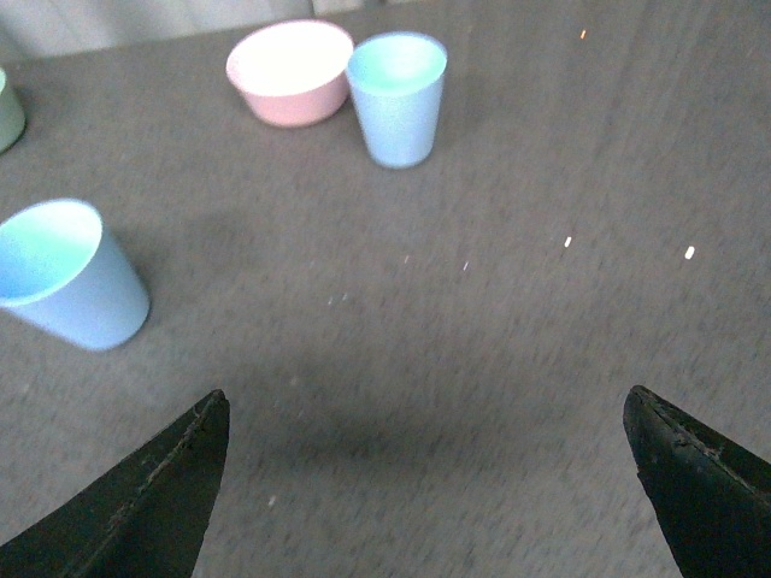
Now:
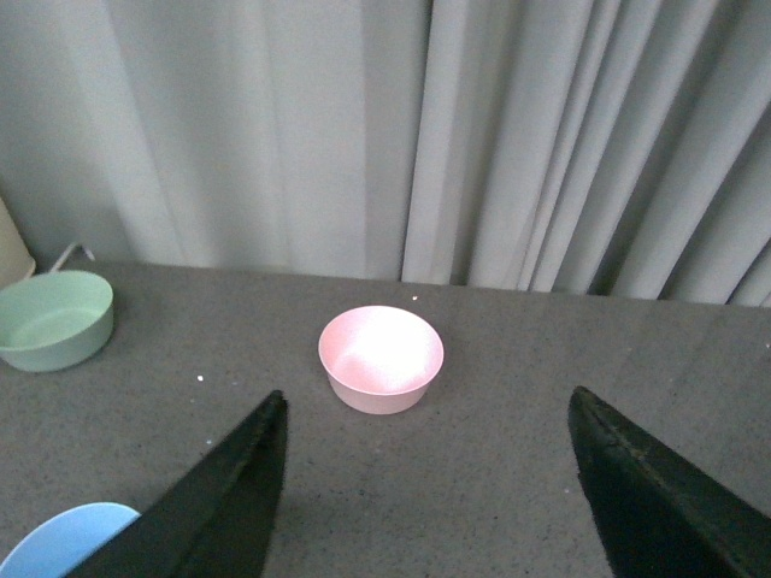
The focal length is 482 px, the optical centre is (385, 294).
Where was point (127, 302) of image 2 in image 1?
[33, 95]
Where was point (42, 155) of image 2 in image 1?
out of view
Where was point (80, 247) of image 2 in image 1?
out of view
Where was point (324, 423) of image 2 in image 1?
[254, 144]
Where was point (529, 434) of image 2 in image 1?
[453, 111]
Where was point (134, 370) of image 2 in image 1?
[59, 146]
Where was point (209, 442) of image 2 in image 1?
[147, 182]
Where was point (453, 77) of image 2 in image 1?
out of view
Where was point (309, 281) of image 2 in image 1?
[216, 35]
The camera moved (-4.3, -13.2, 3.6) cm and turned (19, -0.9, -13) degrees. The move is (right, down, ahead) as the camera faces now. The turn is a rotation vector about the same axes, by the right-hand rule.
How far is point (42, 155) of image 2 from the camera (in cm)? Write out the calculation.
In image 1: out of view, so can't triangulate
Depth ≈ 55.2 cm
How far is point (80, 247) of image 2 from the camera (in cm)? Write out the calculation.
In image 1: out of view, so can't triangulate
Depth ≈ 63.8 cm
